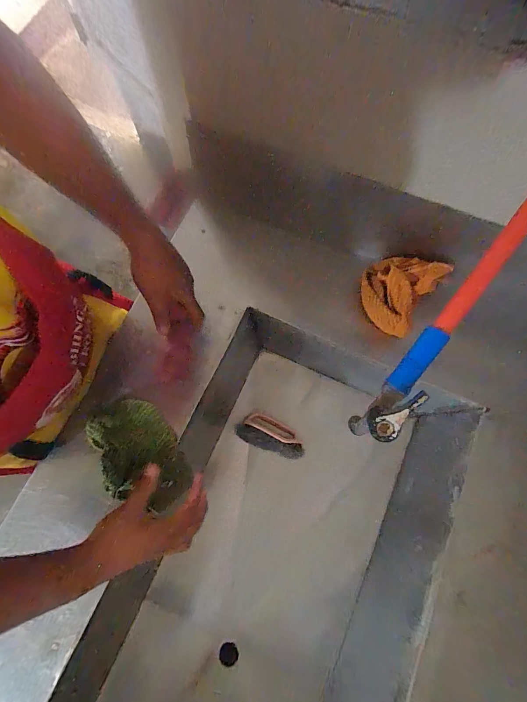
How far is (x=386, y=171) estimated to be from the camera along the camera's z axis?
43.5 centimetres

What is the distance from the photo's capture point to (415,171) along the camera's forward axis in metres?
0.422

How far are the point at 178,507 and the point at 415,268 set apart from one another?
56.8 centimetres

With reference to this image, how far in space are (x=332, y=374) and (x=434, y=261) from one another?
30.5 centimetres

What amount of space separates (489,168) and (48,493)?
2.708ft

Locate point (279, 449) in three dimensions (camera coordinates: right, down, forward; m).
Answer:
(0.035, 0.218, 0.659)

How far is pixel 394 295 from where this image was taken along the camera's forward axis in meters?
0.542

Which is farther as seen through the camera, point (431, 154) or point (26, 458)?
point (26, 458)

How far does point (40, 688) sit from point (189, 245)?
30.55 inches

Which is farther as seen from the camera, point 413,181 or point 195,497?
point 195,497

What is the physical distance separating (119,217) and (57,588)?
508 millimetres

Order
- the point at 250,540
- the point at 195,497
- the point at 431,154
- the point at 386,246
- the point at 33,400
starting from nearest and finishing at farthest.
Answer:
the point at 33,400, the point at 431,154, the point at 195,497, the point at 386,246, the point at 250,540

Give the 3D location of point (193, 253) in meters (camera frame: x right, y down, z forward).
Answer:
(-0.154, -0.214, 0.649)

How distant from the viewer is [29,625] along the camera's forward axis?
46.1 cm

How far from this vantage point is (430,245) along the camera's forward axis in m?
0.517

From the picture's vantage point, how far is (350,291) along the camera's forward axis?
57.3cm

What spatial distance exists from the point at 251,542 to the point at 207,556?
0.107 metres

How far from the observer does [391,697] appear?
506 millimetres

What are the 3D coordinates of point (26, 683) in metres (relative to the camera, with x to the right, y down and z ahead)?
(-0.352, 0.496, 0.442)

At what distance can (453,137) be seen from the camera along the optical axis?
362 millimetres

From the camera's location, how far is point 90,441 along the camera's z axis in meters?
0.489

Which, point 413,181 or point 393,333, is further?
point 393,333

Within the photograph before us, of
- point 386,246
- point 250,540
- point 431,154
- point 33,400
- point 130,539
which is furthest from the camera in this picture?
point 250,540
